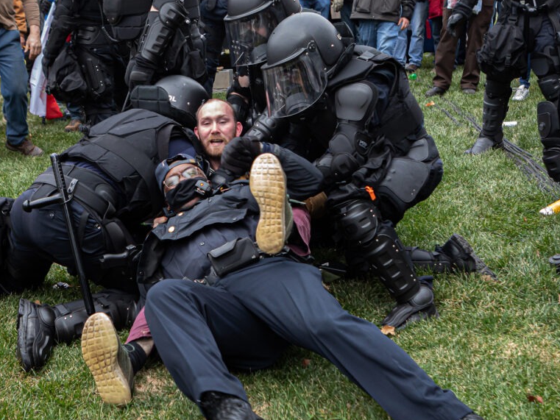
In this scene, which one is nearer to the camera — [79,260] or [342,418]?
[342,418]

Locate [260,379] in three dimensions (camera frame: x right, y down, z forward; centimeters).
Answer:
(-9, 78, 323)

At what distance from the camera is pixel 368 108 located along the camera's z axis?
3.84 metres

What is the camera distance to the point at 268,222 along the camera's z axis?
3.09m

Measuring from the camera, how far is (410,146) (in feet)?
14.3

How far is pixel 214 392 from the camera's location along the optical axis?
8.80 ft

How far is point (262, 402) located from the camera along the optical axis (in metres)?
3.06

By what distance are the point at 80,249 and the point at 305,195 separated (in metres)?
1.21

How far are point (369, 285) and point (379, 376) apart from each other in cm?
148

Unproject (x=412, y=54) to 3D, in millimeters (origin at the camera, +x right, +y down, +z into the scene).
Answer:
(2051, -2409, 10990)

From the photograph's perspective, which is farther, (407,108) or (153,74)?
(153,74)

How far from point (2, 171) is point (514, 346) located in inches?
211

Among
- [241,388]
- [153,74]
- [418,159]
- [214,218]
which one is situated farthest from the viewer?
[153,74]

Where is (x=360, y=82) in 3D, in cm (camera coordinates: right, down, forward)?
(44, -70, 388)

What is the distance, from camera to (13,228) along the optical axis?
3.85 metres

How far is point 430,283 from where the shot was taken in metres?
3.94

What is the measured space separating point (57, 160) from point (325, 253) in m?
1.93

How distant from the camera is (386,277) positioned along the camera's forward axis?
148 inches

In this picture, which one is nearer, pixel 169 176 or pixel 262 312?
pixel 262 312

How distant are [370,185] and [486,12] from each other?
6193mm

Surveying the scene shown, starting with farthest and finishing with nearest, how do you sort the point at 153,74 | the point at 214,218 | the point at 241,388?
the point at 153,74
the point at 214,218
the point at 241,388

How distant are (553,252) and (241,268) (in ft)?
7.40

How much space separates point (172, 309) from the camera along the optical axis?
2.92 m
